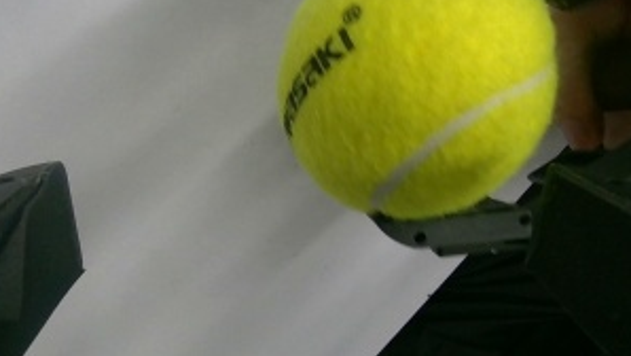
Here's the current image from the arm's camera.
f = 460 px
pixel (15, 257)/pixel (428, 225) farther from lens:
pixel (428, 225)
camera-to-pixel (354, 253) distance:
0.211m
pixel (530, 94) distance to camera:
0.094m
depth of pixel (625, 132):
0.168m
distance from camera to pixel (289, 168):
0.193m
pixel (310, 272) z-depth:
0.202m
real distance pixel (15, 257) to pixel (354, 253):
0.162m
